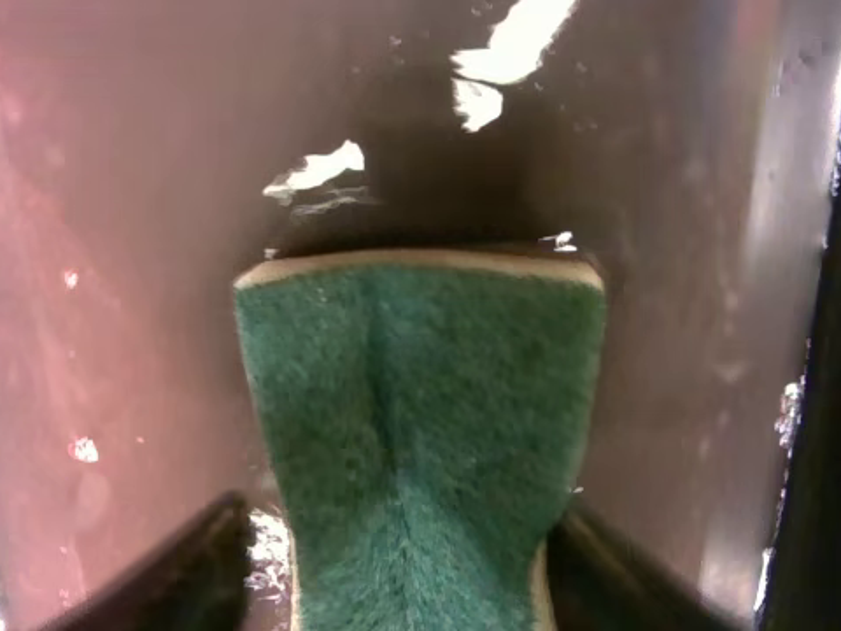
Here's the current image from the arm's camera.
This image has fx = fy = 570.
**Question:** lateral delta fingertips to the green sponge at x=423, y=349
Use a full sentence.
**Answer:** The lateral shift required before the jaws line up with the green sponge at x=423, y=349 is 0.4 cm right.

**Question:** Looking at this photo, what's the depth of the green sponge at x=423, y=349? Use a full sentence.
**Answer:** The scene depth at the green sponge at x=423, y=349 is 8.6 cm.

